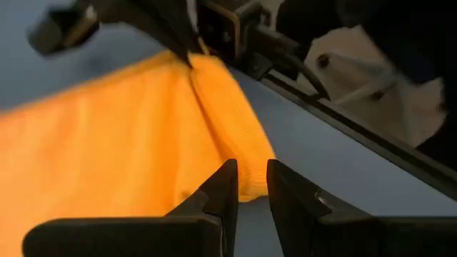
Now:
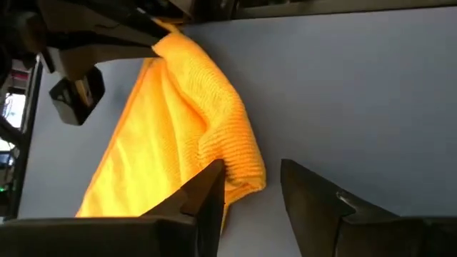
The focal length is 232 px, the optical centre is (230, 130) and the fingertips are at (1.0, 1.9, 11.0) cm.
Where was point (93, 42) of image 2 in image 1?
[145, 10]
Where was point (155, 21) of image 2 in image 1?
[198, 40]
